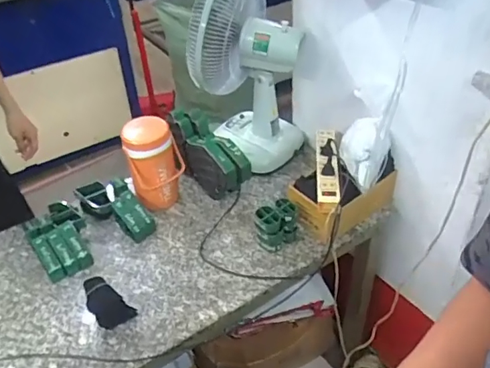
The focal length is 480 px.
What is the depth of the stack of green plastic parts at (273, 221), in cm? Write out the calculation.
Opposite edges: (276, 200), (276, 251)
True size ≈ 12.7 cm
Size in the image = 251 - 200 = 51 px
Distance = focal length · true size / size in the image = 480 · 12.7 / 51 = 119.5 cm
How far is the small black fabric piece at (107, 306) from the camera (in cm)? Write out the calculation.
Opposite edges: (83, 281), (126, 321)
True size ≈ 12.7 cm
Size in the image = √((126 - 83)² + (321 - 281)²) = 59 px
Distance = focal length · true size / size in the image = 480 · 12.7 / 59 = 103.3 cm
